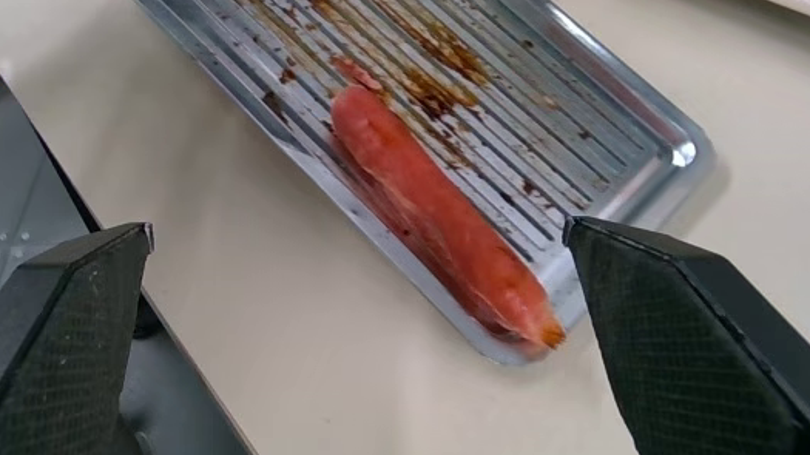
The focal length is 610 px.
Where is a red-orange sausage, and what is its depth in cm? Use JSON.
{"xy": [491, 283], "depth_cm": 19.6}
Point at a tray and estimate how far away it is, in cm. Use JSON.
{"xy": [539, 122], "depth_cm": 24.9}
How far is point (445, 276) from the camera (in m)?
0.21
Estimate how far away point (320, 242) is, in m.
0.22
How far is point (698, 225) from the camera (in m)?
0.22
